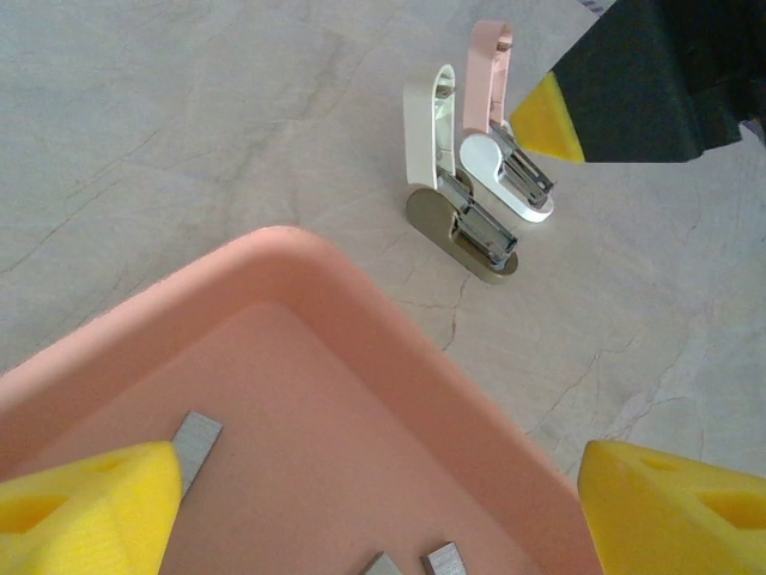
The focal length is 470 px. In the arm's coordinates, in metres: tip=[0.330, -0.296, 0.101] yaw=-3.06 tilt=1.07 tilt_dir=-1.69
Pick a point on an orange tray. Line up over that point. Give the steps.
Orange tray: pixel (360, 448)
Where the gripper would land: (295, 520)
Error right in the image ≈ 0.023 m
Error up in the image ≈ 0.025 m
Image right, in the arm's axes = (cos(yaw), sin(yaw)) = (cos(-3.06), sin(-3.06)) = (-0.997, -0.082)
Image up, in the arm's axes = (-sin(yaw), cos(yaw)) = (0.082, -0.997)
Move = error right × image right + error up × image up = 0.023 × (-0.997, -0.082) + 0.025 × (0.082, -0.997) = (-0.021, -0.027) m
Goal = tip + move = (0.330, -0.296) + (-0.021, -0.027) = (0.309, -0.323) m
Length of the move = √((-0.021)² + (-0.027)²) = 0.034 m
Lined up to begin with (within 0.02 m)? 0.034 ≥ 0.02, so no
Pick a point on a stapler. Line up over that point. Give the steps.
Stapler: pixel (445, 210)
Where the gripper would land: (295, 520)
Error right in the image ≈ 0.057 m
Error up in the image ≈ 0.136 m
Image right, in the arm's axes = (cos(yaw), sin(yaw)) = (cos(-3.06), sin(-3.06)) = (-0.997, -0.082)
Image up, in the arm's axes = (-sin(yaw), cos(yaw)) = (0.082, -0.997)
Move = error right × image right + error up × image up = 0.057 × (-0.997, -0.082) + 0.136 × (0.082, -0.997) = (-0.046, -0.140) m
Goal = tip + move = (0.330, -0.296) + (-0.046, -0.140) = (0.284, -0.436) m
Length of the move = √((-0.046)² + (-0.140)²) = 0.147 m
Lined up to begin with (within 0.02 m)? 0.147 ≥ 0.02, so no
